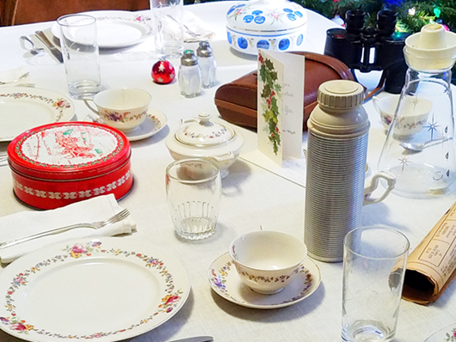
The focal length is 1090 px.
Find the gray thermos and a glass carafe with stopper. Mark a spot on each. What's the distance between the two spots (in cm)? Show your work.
Gray thermos: at (335, 167), depth: about 151.2 cm
Glass carafe with stopper: at (423, 116), depth: about 174.7 cm
Difference in the image plane: about 18.2 cm
Depth difference = 174.7 - 151.2 = 23.5 cm
Distance = sqrt(difference in the image plane^2 + depth difference^2) = sqrt(18.2^2 + 23.5^2) = 29.7 cm
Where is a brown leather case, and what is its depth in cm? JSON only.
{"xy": [248, 84], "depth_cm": 193.5}
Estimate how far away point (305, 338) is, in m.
1.402
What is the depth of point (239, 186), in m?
1.775
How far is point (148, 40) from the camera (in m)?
2.433
